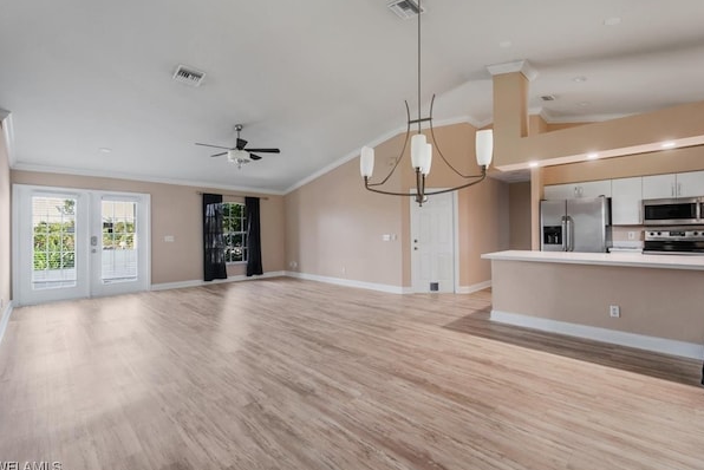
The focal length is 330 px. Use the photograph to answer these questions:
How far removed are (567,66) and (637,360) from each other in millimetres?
3323

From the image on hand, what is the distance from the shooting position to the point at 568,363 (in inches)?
113

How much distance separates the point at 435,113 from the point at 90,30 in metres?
4.68

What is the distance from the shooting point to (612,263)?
3.20m

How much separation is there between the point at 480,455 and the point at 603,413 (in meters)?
0.99

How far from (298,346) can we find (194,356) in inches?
39.3

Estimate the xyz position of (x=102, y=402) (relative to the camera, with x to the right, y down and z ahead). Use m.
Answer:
(-1.79, 1.19, 2.39)

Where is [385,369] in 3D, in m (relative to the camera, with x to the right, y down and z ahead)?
(0.29, 1.16, 2.85)

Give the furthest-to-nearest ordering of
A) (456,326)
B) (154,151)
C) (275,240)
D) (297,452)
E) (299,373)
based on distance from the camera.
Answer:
(275,240) → (154,151) → (456,326) → (299,373) → (297,452)

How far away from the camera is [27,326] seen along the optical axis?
4420mm

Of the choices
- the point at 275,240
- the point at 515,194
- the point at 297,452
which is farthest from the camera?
the point at 275,240

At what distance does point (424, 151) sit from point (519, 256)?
91.7 inches

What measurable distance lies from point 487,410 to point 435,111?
473cm

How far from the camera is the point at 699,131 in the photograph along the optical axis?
296cm

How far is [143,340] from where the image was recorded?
12.2 feet

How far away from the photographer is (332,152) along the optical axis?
6914mm

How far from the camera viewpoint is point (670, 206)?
4756 mm

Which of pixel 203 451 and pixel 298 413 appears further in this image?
pixel 298 413

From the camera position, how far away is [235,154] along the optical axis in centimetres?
505

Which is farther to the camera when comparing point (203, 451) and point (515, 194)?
point (515, 194)

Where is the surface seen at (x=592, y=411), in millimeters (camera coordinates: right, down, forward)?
(1564, 1146, 2113)

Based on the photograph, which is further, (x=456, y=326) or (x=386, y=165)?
(x=386, y=165)

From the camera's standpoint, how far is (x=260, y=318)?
4.66 m
